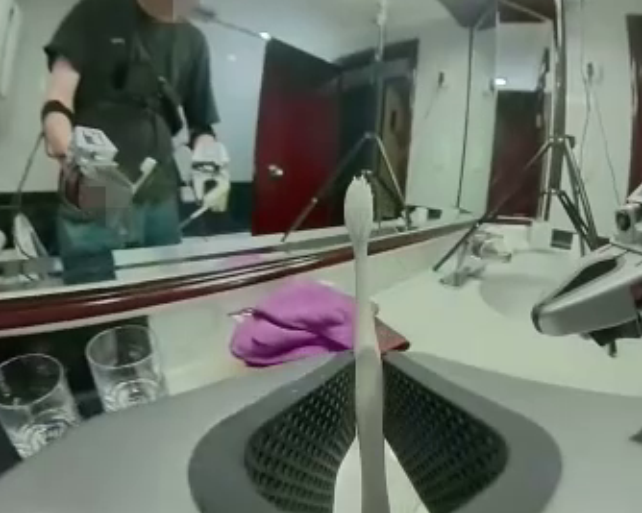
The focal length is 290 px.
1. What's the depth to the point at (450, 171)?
The point at (450, 171) sits about 1436 mm away.
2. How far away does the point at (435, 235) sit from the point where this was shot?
796 mm, roughly.
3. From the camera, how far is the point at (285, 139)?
I'd estimate 1827 mm.
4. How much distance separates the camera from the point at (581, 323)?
About 163 mm.
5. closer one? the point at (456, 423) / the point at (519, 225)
That would be the point at (456, 423).
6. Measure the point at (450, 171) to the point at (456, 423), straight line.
roughly 1611 mm
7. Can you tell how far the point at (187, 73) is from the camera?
Close to 767 mm.
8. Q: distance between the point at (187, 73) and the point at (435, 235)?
Around 917 mm.
